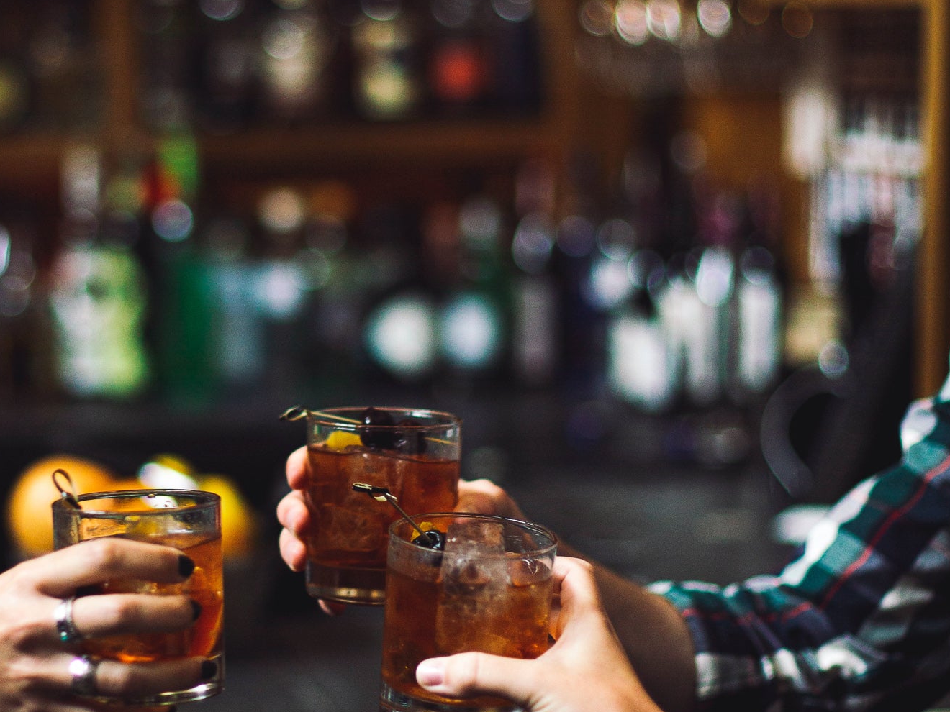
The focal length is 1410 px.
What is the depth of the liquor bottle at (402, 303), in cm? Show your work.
Edges: (394, 207), (402, 379)
Real span ≈ 33.1 cm
Apparent span = √((402 − 394)² + (379 − 207)²) = 172 px
Distance from the camera = focal length × real span / apparent span = 1410 × 33.1 / 172 = 271.3 cm
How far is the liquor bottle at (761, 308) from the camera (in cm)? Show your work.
Edges: (758, 193), (757, 397)
Real span ≈ 33.1 cm
Apparent span = √((758 − 757)² + (397 − 193)²) = 204 px
Distance from the camera = focal length × real span / apparent span = 1410 × 33.1 / 204 = 228.8 cm
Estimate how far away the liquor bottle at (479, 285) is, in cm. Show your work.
Edges: (472, 198), (472, 372)
Real span ≈ 33.8 cm
Apparent span = 372 − 198 = 174 px
Distance from the camera = focal length × real span / apparent span = 1410 × 33.8 / 174 = 273.9 cm
